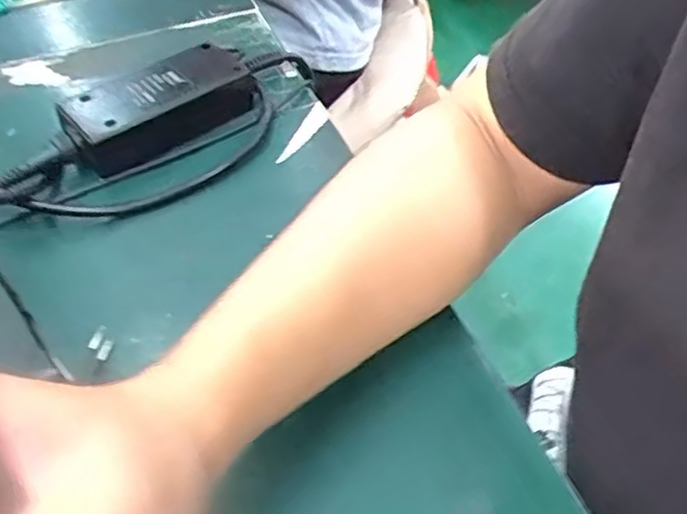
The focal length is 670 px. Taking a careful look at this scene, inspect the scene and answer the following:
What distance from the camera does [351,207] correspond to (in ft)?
1.011

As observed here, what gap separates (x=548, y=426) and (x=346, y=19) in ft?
1.892

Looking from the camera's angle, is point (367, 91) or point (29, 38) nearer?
point (29, 38)

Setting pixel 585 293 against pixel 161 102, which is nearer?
pixel 585 293

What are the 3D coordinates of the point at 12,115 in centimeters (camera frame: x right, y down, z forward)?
(-22.6, -9.7, 45.8)

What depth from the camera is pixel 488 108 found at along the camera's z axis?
0.340 m

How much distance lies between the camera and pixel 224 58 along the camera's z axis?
455mm

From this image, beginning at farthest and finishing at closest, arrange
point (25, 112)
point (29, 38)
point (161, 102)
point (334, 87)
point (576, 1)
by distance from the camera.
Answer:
point (334, 87) → point (29, 38) → point (25, 112) → point (161, 102) → point (576, 1)

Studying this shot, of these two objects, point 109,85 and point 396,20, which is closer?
point 109,85

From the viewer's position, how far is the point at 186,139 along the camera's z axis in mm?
433

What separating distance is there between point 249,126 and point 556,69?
0.702 feet

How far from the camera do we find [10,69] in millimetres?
487

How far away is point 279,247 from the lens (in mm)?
294

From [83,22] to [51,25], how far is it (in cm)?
2.7

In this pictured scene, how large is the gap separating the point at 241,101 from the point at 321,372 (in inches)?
9.62

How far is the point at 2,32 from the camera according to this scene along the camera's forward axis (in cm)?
55.1

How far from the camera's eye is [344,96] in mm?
900

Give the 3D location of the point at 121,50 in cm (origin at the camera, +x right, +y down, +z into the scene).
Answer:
(-17.5, -16.3, 53.0)

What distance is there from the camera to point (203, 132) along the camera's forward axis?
439 mm

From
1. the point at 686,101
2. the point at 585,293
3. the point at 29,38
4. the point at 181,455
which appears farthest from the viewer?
the point at 29,38

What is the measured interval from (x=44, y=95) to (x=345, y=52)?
45.6 centimetres

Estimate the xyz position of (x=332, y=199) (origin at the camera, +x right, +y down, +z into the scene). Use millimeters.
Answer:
(-5, -27, 316)

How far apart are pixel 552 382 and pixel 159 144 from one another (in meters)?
0.312
